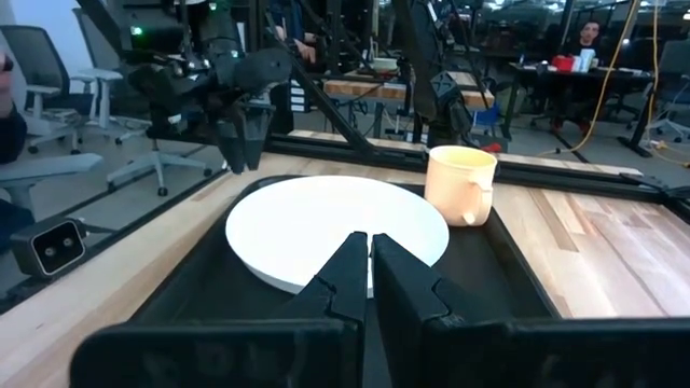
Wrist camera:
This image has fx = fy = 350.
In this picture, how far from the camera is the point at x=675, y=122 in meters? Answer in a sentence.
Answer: Along the camera's viewing axis, the point at x=675, y=122 is 3.51 m out.
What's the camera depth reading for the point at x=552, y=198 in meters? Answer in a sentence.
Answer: The point at x=552, y=198 lies at roughly 0.57 m from the camera.
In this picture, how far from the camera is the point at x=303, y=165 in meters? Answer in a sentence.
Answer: The depth of the point at x=303, y=165 is 0.67 m.
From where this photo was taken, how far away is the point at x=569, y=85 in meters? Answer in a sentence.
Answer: The camera is separated from the point at x=569, y=85 by 3.68 m.
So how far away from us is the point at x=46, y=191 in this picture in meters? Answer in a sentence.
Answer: Seen from the camera, the point at x=46, y=191 lies at a depth of 2.44 m.
